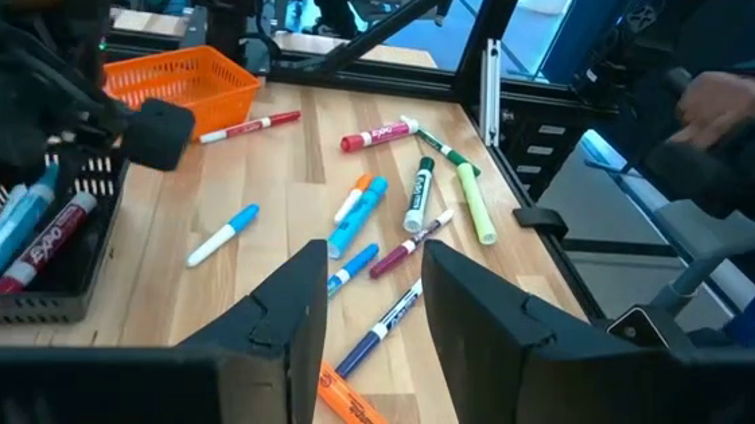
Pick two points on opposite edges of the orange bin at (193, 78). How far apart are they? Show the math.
True span ≈ 14.2 cm
Edges: (132, 59), (247, 114)
Apparent span = √((247 − 132)² + (114 − 59)²) = 127 px
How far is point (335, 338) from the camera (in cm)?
33.6
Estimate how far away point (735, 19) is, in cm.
173.3
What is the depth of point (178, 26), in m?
0.695
